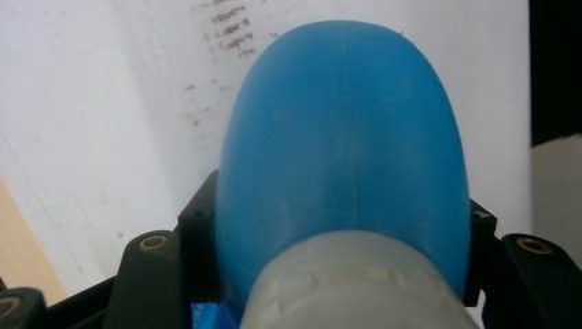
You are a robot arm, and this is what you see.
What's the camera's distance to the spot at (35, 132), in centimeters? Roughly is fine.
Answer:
I'd estimate 28 cm.
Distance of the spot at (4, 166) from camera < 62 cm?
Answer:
Yes
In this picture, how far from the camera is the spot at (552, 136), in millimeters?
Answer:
Looks like 268 mm.
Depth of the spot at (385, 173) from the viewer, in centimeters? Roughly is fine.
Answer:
Roughly 7 cm from the viewpoint.
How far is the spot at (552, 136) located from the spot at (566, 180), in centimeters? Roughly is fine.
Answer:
I get 5 cm.
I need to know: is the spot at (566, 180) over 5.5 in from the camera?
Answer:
Yes
